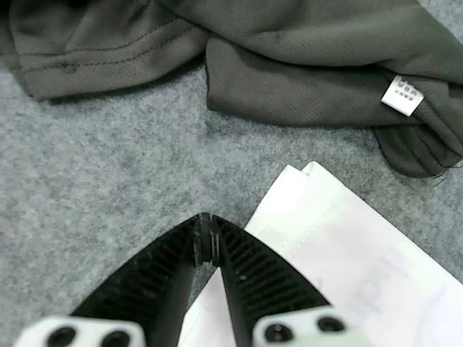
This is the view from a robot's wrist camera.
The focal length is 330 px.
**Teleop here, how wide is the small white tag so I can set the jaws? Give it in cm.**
1.4 centimetres or so.

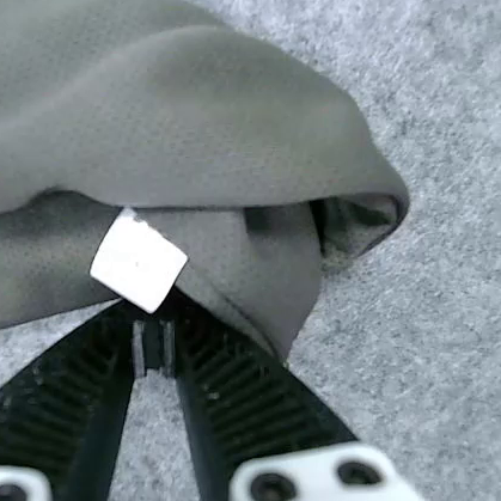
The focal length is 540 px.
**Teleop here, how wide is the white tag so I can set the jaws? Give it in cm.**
2.1 centimetres or so.

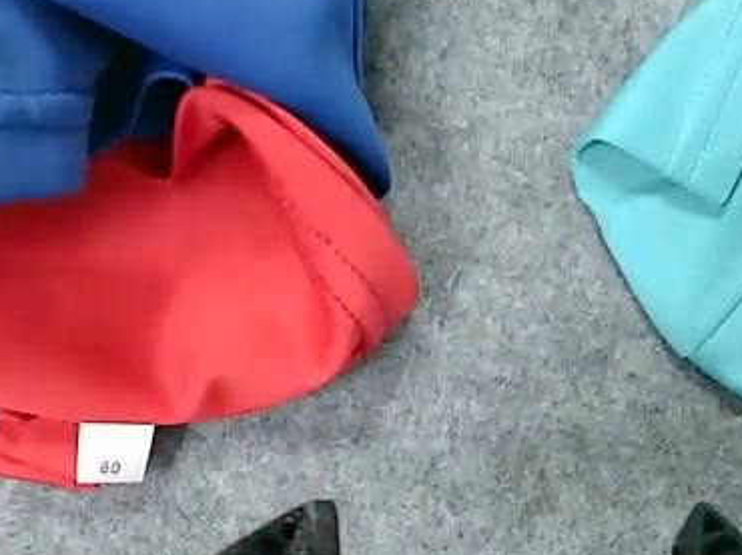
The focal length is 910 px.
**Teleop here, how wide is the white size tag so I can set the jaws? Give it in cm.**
1.5 centimetres or so.

